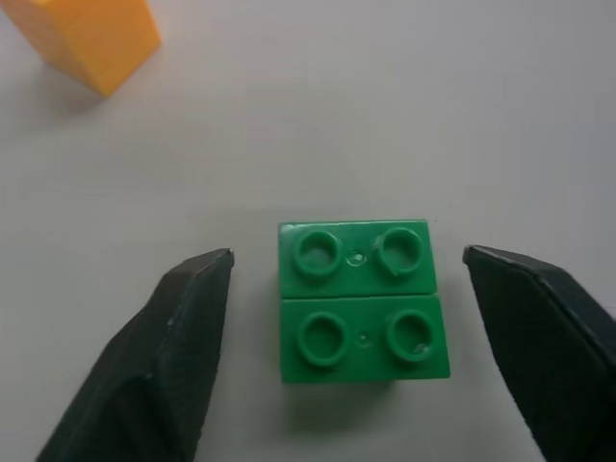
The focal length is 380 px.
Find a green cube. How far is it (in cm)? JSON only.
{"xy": [362, 302], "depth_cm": 8.6}
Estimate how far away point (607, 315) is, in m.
0.062
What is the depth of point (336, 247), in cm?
8.8
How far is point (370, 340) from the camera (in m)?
0.084
